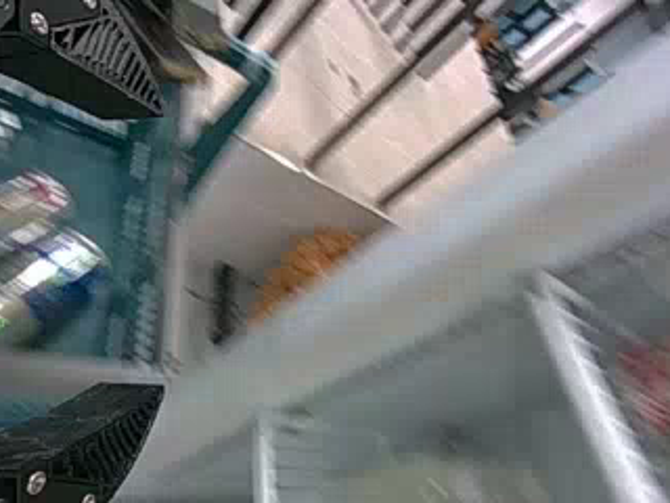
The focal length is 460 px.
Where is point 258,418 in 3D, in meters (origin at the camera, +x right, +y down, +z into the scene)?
(-0.077, 0.168, 0.457)

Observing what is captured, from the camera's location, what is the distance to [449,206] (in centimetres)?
27.4

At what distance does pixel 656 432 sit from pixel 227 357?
0.315 m

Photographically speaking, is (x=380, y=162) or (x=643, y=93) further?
(x=380, y=162)

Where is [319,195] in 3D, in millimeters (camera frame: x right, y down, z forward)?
(-44, -152, 1244)

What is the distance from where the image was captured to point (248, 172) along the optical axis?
1162mm

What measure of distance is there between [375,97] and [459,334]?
2.930ft

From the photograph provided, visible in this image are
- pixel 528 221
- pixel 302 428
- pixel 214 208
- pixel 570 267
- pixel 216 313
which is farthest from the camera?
pixel 216 313

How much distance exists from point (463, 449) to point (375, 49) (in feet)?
6.755

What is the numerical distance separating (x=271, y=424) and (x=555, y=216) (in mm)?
314

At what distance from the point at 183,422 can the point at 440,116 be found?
90.38 inches

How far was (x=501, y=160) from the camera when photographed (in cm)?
25.9

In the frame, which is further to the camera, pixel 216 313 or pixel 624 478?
pixel 216 313

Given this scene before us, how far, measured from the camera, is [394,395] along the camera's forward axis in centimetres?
45.3

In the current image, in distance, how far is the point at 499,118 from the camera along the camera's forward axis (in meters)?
1.181

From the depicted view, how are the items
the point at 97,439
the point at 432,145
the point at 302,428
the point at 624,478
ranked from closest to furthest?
the point at 97,439
the point at 624,478
the point at 302,428
the point at 432,145

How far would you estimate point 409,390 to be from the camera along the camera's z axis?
1.466 feet

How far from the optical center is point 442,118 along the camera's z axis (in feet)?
8.110

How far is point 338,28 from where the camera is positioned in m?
2.007

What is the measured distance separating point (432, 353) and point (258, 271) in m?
1.168

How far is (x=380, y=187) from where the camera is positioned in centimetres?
145.2

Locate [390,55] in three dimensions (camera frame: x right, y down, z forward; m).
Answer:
(0.286, -1.021, 2.362)

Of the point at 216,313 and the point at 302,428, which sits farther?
the point at 216,313
